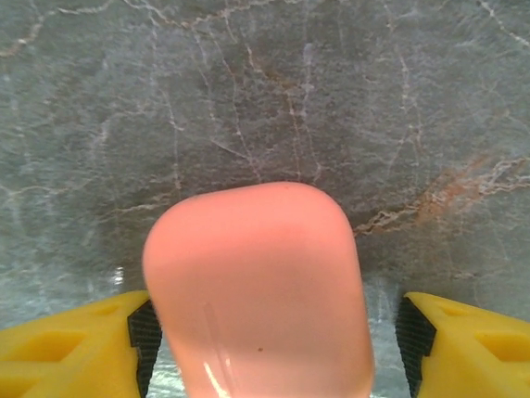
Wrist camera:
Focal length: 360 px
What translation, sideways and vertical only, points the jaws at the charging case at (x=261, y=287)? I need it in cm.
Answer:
Left by 0.4 centimeters, up by 2.0 centimeters
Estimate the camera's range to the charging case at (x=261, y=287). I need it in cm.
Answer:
7.2 centimeters
